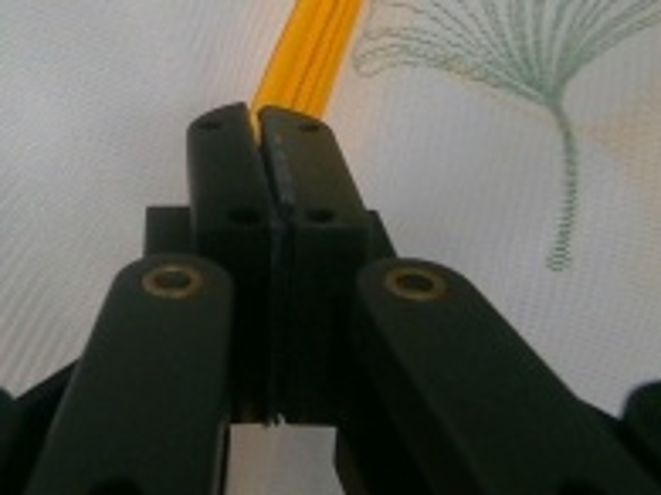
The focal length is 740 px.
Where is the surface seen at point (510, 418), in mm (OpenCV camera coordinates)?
(12, 11, 53)

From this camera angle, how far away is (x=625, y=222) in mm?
133

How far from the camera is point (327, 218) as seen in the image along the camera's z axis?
0.237ft

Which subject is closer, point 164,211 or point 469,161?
point 164,211

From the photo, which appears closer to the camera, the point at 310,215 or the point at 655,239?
the point at 310,215

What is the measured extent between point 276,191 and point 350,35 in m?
0.057

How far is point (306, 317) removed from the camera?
0.237 feet

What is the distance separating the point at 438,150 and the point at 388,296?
6.6 centimetres

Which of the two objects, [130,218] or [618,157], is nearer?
[130,218]

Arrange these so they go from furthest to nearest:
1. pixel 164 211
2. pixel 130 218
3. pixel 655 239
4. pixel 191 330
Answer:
pixel 655 239 > pixel 130 218 > pixel 164 211 > pixel 191 330

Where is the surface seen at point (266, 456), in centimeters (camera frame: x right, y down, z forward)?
(-0.9, 2.7, 9.7)

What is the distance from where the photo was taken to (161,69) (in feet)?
0.370

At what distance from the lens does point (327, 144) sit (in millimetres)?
89

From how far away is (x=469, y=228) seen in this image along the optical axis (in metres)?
0.123

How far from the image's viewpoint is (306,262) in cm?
6.9

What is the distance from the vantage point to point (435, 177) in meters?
0.123

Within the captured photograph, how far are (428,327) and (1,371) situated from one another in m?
0.064

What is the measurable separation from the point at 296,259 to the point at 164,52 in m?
0.060

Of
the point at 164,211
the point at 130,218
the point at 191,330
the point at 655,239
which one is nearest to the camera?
the point at 191,330

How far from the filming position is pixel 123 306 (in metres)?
0.059

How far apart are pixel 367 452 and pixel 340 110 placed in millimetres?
65

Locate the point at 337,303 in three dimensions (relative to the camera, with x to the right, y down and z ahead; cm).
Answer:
(0.0, 0.5, 7.2)

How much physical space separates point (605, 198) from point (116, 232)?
0.269 ft
